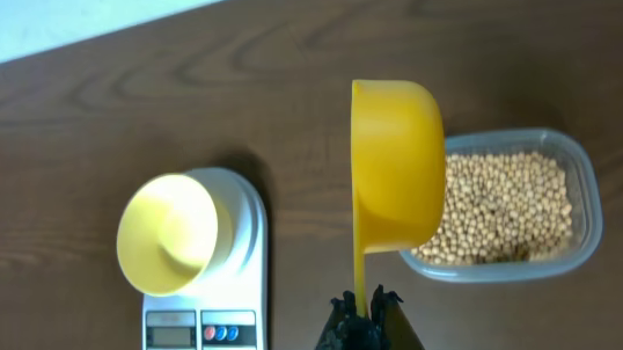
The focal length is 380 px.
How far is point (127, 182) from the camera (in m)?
0.50
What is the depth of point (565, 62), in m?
0.39
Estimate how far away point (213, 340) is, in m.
0.40
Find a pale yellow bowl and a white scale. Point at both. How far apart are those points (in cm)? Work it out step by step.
Pale yellow bowl: pixel (167, 232), depth ≈ 41.8 cm
White scale: pixel (205, 323), depth ≈ 40.4 cm
Difference across the image ≈ 10.9 cm
Depth difference = 41.8 - 40.4 = 1.4 cm
Distance = sqrt(difference across the image^2 + depth difference^2) = sqrt(10.9^2 + 1.4^2) = 11.0 cm
